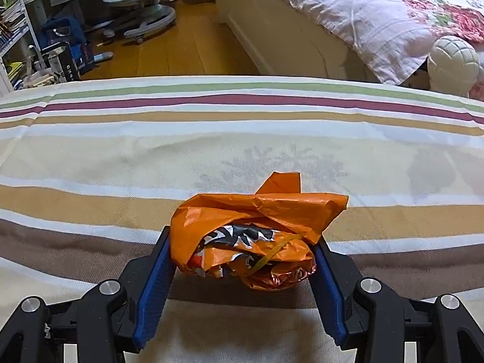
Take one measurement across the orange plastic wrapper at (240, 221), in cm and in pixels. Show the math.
Real size ≈ 5.2 cm
Edges: (179, 206), (317, 241)
Size in the image = √((317 - 179)² + (241 - 206)²) = 142 px
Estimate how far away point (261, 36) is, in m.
1.206
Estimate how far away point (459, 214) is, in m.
0.141
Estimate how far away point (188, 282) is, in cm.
12.8
